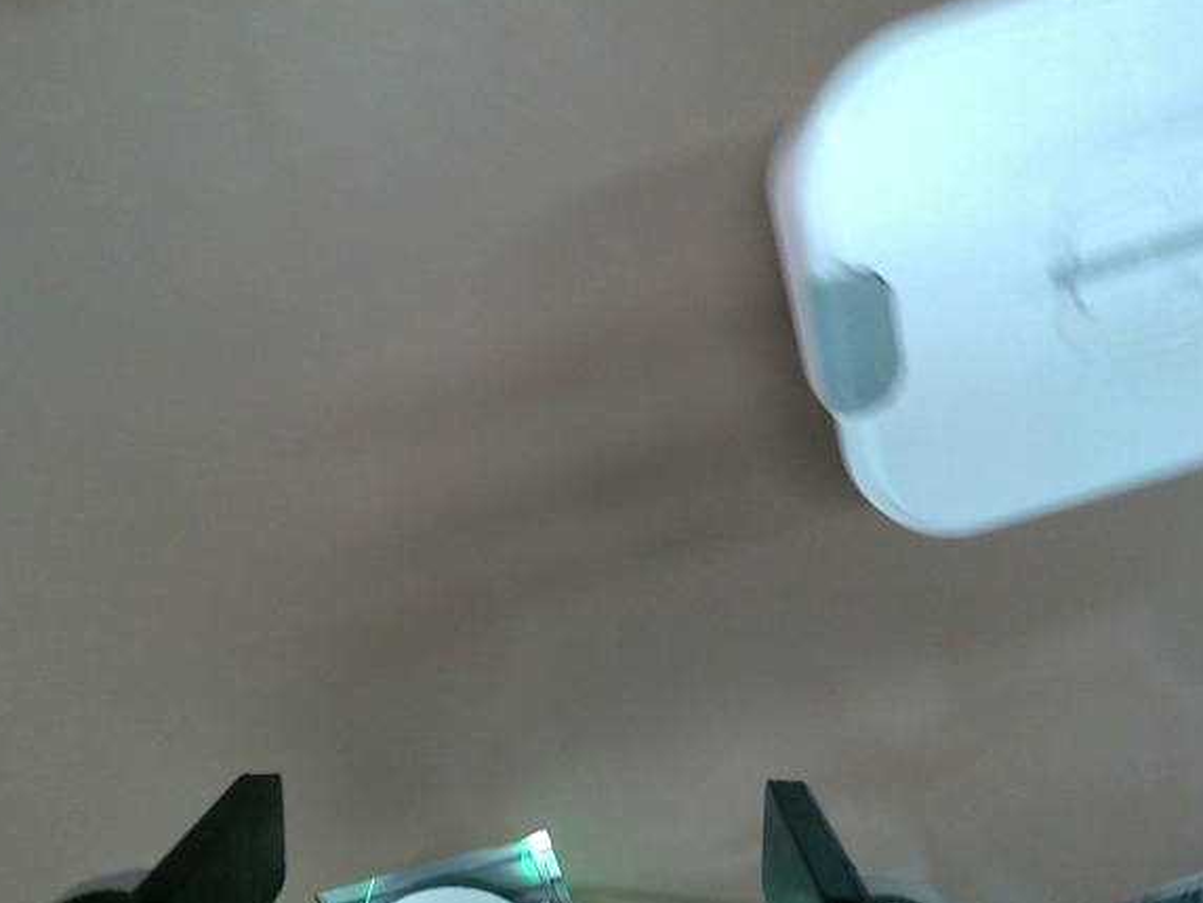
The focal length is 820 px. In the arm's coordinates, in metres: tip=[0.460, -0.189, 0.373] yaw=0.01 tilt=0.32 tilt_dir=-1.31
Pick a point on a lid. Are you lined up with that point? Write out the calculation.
Lid: pixel (1008, 186)
Going straight down, the gripper lands at: (512, 358)
Gap right in the image ≈ 0.220 m
Gap up in the image ≈ 0.103 m
Image right, in the arm's axes = (cos(yaw), sin(yaw)) = (cos(0.01), sin(0.01)) = (1.000, 0.010)
Image up, in the arm's axes = (-sin(yaw), cos(yaw)) = (-0.010, 1.000)
Move = gap right * image right + gap up * image up = 0.220 * (1.000, 0.010) + 0.103 * (-0.010, 1.000) = (0.219, 0.105) m
Target = tip + move = (0.460, -0.189) + (0.219, 0.105) = (0.679, -0.084) m
Distance to move = sqrt(0.219^2 + 0.105^2) = 0.243 m
Lined up (within 0.02 m)? 0.243 >= 0.02, so no
